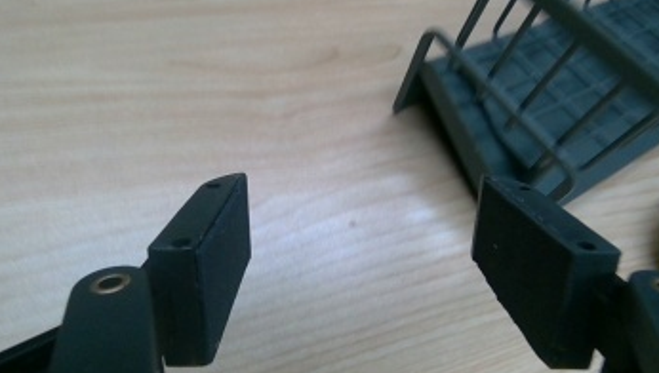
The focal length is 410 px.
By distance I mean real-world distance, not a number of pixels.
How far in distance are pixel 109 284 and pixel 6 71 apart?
19.5 cm

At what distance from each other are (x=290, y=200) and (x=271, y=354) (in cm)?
6.8

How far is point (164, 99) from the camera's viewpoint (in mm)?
209

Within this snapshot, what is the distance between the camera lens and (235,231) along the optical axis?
0.302 ft

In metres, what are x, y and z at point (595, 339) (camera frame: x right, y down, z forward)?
(0.045, 0.026, 0.071)

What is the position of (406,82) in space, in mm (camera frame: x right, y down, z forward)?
(42, -56, 224)

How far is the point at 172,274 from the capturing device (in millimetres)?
71

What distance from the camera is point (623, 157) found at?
8.90 inches

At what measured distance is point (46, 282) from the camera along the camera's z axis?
157 millimetres

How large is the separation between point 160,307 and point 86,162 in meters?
0.14

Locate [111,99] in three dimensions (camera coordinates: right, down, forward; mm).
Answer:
(-108, -43, 203)

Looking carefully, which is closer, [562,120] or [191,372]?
[191,372]

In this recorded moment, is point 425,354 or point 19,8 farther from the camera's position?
point 19,8

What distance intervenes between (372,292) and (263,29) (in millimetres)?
169

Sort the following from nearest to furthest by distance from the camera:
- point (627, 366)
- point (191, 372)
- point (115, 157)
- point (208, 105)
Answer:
point (627, 366), point (191, 372), point (115, 157), point (208, 105)

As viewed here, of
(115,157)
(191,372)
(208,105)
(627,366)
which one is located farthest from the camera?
(208,105)

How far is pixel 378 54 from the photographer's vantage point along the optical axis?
0.26 meters

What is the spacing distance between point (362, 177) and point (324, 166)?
20mm

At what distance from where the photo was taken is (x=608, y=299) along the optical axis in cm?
6.9

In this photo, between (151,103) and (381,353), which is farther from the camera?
(151,103)

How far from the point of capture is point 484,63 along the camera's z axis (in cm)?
21.1

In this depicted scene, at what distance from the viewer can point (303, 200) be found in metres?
0.20

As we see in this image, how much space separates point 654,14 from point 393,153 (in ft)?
0.69
